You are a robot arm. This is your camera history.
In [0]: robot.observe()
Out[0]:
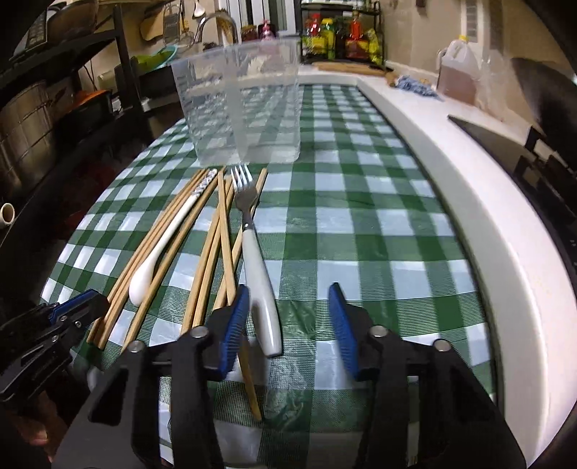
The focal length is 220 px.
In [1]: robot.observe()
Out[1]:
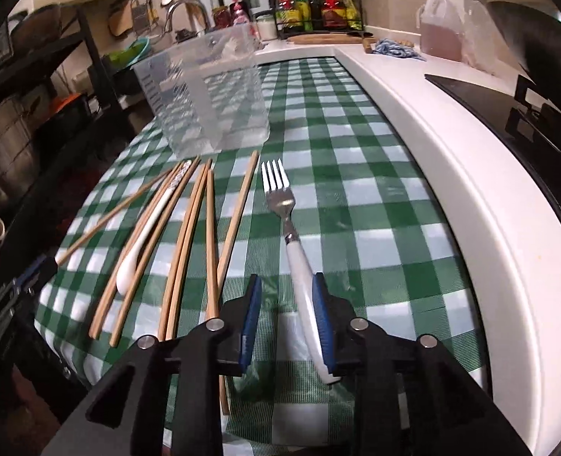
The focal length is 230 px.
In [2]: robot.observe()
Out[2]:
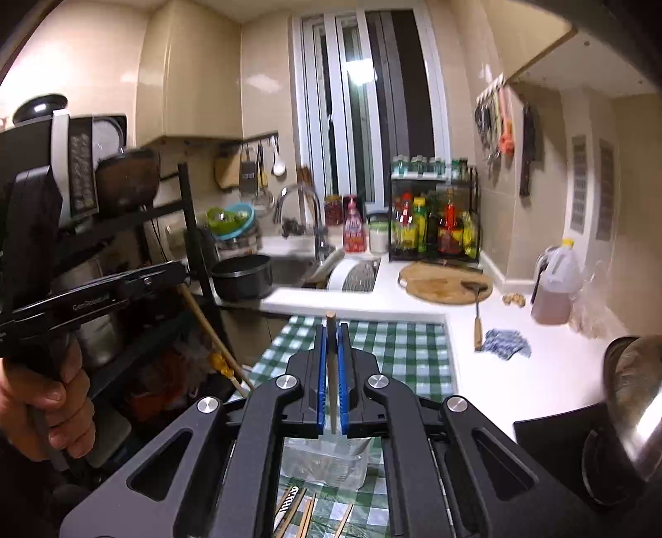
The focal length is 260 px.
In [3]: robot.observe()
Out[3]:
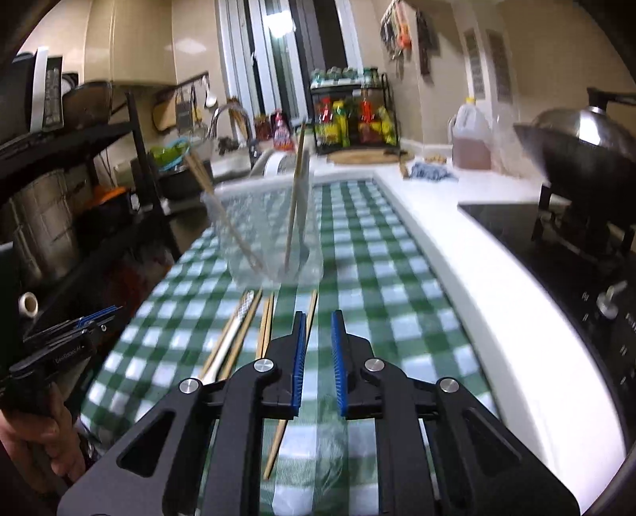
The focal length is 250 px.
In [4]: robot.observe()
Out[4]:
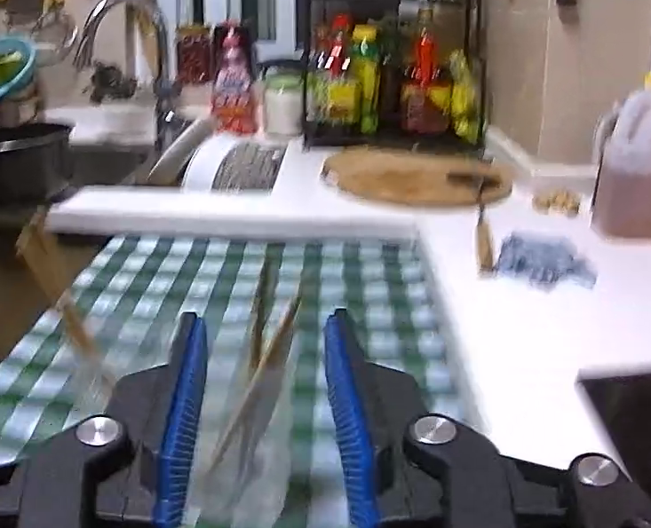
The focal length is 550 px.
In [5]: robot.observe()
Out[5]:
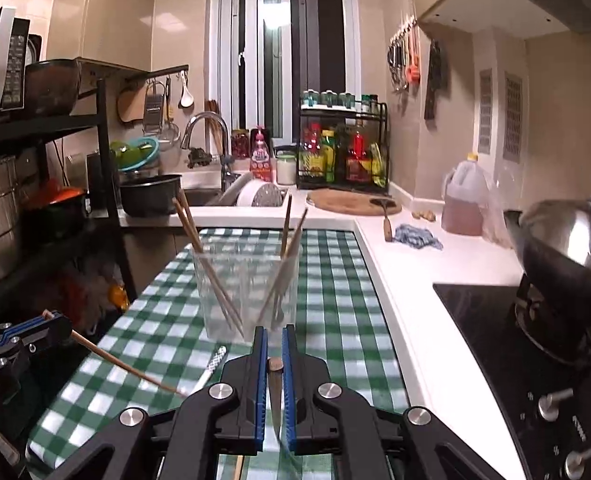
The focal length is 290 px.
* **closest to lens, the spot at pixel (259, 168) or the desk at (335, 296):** desk at (335, 296)
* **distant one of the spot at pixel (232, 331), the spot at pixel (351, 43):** spot at pixel (351, 43)
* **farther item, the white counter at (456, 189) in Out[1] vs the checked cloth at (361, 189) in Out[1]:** checked cloth
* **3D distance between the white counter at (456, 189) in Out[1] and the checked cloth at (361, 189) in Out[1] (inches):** 4
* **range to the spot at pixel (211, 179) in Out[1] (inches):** 10
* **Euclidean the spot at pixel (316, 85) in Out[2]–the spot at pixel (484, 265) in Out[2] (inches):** 49
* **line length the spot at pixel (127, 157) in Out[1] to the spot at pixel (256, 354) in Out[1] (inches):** 16
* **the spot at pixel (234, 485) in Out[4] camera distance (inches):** 15
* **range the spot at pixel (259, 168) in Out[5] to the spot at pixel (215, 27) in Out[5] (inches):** 35
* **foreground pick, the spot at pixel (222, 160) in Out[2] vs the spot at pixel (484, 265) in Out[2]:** spot at pixel (484, 265) in Out[2]
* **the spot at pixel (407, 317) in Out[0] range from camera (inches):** 5
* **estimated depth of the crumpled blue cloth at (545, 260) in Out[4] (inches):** 25
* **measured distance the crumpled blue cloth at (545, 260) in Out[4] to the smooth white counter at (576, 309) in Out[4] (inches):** 3
